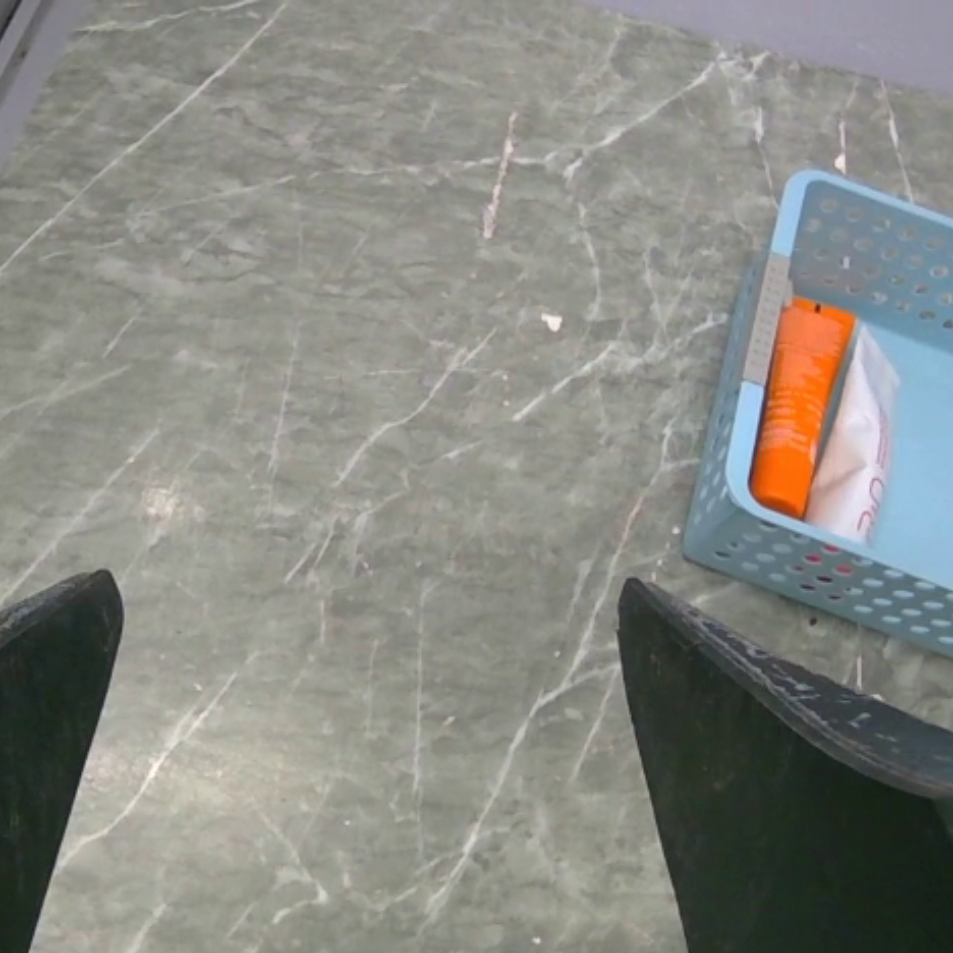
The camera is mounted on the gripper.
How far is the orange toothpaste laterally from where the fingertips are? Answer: 23.9 cm right
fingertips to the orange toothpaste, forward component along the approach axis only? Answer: 31.0 cm
